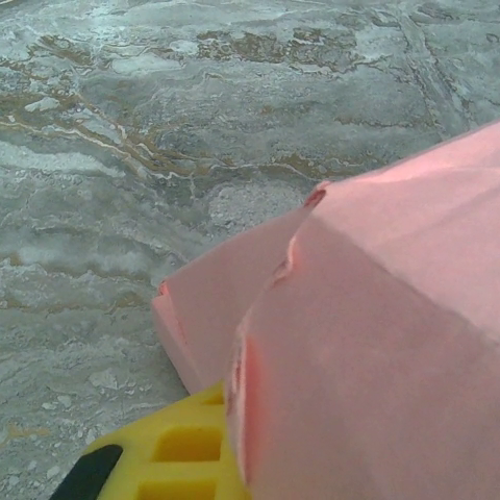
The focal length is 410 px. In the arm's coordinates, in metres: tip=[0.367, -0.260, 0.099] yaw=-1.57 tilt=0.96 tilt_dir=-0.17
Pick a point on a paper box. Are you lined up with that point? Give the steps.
Paper box: pixel (404, 344)
Where the gripper would land if lowered straight down: (248, 404)
Gap right in the image ~ 0.007 m
Gap up in the image ~ 0.000 m
Image right, in the arm's axes = (cos(yaw), sin(yaw)) = (cos(-1.57), sin(-1.57)) = (0.001, -1.000)
Image up, in the arm's axes = (-sin(yaw), cos(yaw)) = (1.000, 0.001)
Move = gap right * image right + gap up * image up = 0.007 * (0.001, -1.000) + 0.000 * (1.000, 0.001) = (0.000, -0.007) m
Target = tip + move = (0.367, -0.260) + (0.000, -0.007) = (0.367, -0.267) m
Distance to move = sqrt(0.000**2 + (-0.007)**2) = 0.007 m
Lined up (within 0.02 m)? 0.007 < 0.02, so yes
